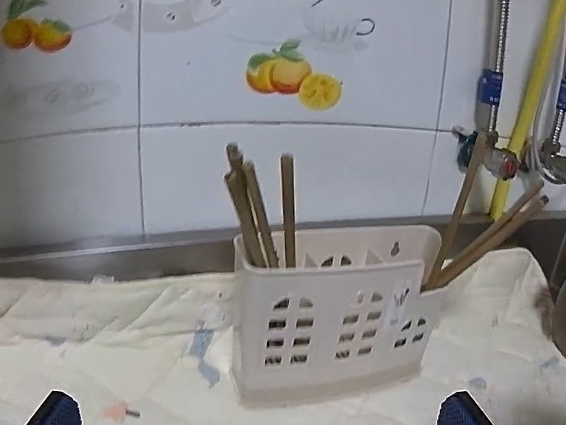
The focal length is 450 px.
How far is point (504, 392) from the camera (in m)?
0.409
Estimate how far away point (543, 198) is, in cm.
30.2
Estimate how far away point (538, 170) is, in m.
0.524
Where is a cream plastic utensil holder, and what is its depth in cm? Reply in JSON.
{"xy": [341, 323], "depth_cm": 36.2}
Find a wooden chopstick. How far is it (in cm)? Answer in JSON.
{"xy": [441, 258], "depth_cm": 39.9}
